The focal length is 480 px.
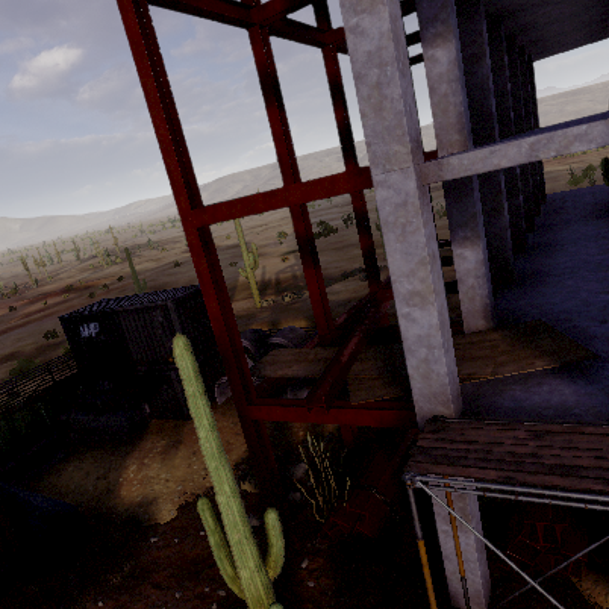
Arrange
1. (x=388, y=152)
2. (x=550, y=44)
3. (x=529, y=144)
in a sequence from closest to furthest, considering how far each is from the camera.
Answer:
(x=529, y=144) → (x=388, y=152) → (x=550, y=44)

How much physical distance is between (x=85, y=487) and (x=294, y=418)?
33.4 ft

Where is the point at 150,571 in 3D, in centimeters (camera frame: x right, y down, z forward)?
(-377, 655, 1142)

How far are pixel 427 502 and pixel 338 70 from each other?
12523 millimetres

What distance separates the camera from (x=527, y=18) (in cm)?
1768

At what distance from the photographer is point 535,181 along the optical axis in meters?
24.0

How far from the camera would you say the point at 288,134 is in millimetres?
12272

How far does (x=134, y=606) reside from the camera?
10.3m

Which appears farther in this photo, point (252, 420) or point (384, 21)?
point (252, 420)

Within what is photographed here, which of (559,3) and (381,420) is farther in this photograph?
(559,3)

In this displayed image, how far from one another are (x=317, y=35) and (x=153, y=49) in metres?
7.24

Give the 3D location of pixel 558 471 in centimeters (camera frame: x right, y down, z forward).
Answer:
(297, 198, 573)

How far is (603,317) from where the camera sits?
10.5 meters

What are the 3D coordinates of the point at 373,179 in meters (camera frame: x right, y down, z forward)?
(0.97, -1.77, 7.06)

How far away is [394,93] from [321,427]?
38.4 ft

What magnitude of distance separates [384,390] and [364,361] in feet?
5.20

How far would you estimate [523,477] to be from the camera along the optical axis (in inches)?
228

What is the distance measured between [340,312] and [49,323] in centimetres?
5355

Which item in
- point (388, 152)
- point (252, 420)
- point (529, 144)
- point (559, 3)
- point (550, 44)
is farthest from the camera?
point (550, 44)

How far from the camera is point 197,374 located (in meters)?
6.83

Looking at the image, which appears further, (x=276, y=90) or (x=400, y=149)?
(x=276, y=90)

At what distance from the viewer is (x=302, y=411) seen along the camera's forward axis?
30.1ft

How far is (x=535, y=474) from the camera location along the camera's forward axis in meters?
5.79
